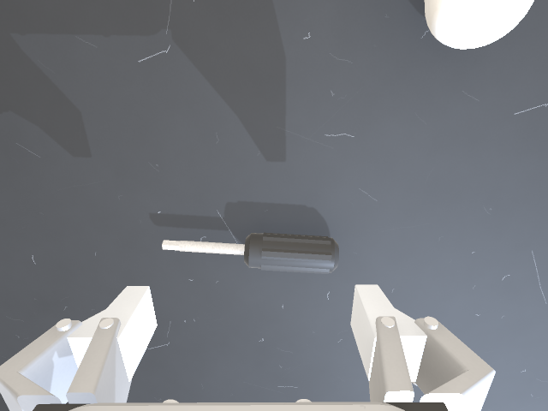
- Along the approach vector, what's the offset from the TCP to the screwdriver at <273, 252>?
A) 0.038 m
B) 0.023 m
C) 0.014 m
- A)
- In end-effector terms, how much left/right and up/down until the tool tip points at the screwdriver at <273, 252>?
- Right: 0.009 m, up: 0.004 m.
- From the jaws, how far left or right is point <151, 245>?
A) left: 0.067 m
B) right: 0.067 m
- A)
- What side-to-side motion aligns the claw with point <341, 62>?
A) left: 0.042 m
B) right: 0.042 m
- B)
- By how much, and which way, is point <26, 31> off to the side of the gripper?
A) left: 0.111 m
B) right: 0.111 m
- A)
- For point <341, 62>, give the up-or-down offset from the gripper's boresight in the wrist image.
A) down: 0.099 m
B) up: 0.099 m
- B)
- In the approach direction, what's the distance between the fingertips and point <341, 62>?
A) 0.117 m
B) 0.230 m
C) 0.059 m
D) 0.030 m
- C)
